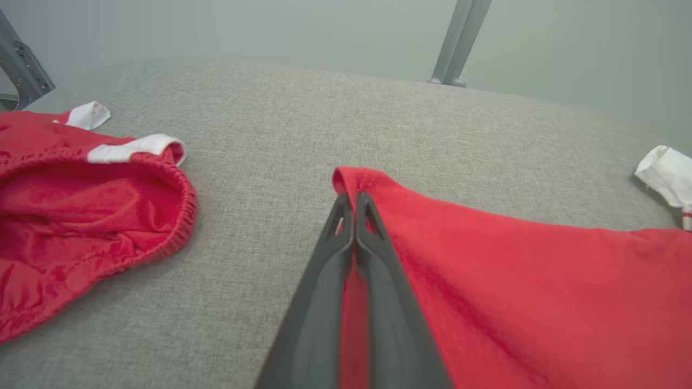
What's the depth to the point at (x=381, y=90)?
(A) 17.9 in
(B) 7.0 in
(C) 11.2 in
C
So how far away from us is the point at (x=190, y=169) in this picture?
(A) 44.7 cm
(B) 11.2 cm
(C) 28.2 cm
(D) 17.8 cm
D
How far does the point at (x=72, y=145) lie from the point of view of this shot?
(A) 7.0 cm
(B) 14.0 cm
B
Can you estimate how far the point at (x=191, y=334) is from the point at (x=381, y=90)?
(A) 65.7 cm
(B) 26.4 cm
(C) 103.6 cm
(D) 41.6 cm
B
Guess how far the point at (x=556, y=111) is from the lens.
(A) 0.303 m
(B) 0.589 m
A
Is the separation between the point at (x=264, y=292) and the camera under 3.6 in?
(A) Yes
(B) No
B
